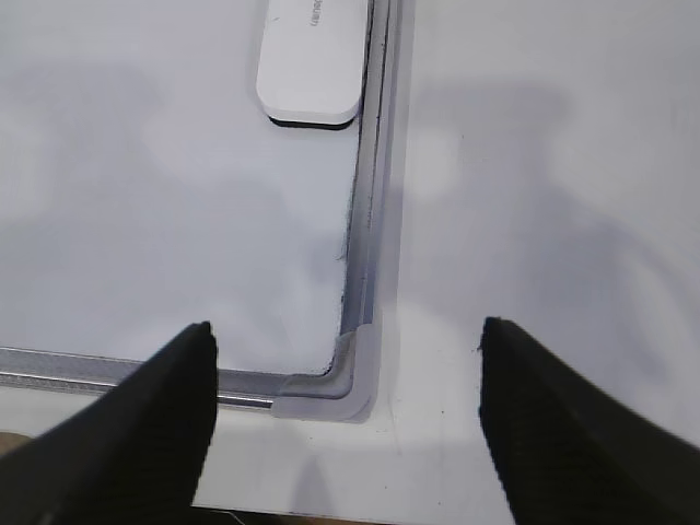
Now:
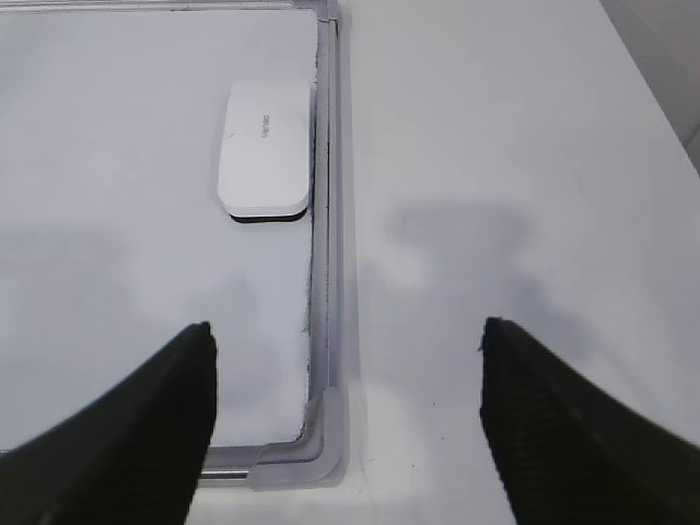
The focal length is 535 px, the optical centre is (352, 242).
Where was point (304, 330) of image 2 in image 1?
[341, 258]
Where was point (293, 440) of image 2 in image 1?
[321, 373]
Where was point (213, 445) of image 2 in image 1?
[237, 370]
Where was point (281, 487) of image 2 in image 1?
[305, 419]
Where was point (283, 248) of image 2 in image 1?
[325, 161]
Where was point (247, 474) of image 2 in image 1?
[272, 404]
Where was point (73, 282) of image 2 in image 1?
[98, 177]
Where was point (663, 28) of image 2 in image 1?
out of view
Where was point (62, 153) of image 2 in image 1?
[87, 23]
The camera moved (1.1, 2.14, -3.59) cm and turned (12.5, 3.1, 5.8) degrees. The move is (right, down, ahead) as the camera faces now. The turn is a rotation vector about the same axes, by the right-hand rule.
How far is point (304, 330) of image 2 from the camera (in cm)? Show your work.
Same point in image 1: (341, 258)
Lens distortion: small
Without the rotation = (341, 258) rotated by (-12.5, -3.1, -5.8) degrees = (319, 380)
Disparity in y = 380 - 330 = 50 px
Pixels from centre = 380 - 242 = 138 px
Depth = (focal length * move down - pixels from centre * move ahead) / disparity = (535 * 2.14 - 138 * (-3.59)) / 50 = (1144.9 - (-495.42)) / 50 = 1640.32 / 50 = 32.8 cm
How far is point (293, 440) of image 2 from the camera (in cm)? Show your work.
Same point in image 1: (321, 373)
Lens distortion: small
Without the rotation = (321, 373) rotated by (-12.5, -3.1, -5.8) degrees = (309, 511)
Disparity in y = 511 - 440 = 71 px
Pixels from centre = 511 - 242 = 269 px
Depth = (focal length * move down - pixels from centre * move ahead) / disparity = (535 * 2.14 - 269 * (-3.59)) / 71 = (1144.9 - (-965.71)) / 71 = 2110.61 / 71 = 29.7 cm
